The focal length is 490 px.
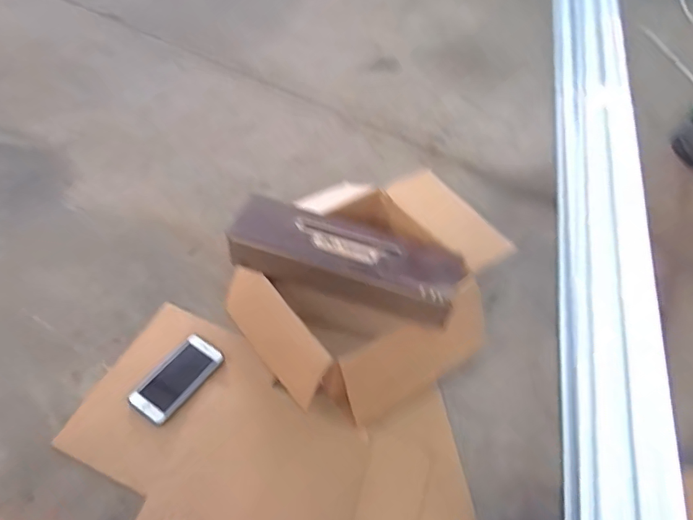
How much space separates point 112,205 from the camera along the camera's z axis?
109.4 centimetres

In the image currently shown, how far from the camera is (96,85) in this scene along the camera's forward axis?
4.492 ft

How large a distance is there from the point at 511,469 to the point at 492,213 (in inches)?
25.31

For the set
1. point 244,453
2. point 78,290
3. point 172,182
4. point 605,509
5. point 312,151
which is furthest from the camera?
point 312,151

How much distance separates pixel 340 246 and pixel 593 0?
4.535ft

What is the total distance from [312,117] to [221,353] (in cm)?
73.2

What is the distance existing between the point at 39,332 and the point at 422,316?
711 millimetres

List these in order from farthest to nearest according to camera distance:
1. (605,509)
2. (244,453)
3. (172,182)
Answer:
(172,182) > (244,453) > (605,509)

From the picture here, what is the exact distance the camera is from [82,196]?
43.60 inches

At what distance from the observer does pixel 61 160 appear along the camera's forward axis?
1.18 metres

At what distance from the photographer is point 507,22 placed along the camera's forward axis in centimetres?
170.3

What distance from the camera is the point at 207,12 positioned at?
184.6cm

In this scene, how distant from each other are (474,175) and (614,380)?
69.5cm

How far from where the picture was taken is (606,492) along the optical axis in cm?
64.3

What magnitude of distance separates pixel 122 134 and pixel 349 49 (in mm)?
724

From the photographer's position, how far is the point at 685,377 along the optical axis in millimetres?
980

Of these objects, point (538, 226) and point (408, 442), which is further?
point (538, 226)

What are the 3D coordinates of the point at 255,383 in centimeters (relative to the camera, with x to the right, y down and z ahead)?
(-16.0, 21.6, 86.1)

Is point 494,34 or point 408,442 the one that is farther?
point 494,34

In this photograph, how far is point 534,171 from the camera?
132.5cm

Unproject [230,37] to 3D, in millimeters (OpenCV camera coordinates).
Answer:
(-435, -833, 1845)

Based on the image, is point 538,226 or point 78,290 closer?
point 78,290

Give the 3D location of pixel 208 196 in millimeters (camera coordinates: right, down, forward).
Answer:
(-312, -144, 1116)
